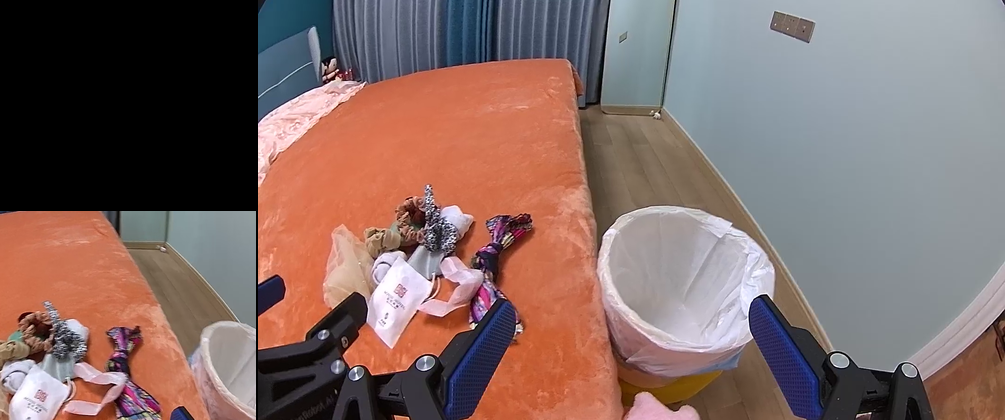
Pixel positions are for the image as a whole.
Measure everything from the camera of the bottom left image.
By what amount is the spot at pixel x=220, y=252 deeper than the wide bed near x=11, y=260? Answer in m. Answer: 0.758
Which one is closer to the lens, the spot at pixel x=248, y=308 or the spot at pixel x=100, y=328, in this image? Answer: spot at pixel x=100, y=328
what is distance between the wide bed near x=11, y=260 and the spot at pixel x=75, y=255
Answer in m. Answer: 0.230
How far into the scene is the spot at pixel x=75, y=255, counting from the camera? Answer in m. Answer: 0.745
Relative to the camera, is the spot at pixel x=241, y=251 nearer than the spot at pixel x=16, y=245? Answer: no
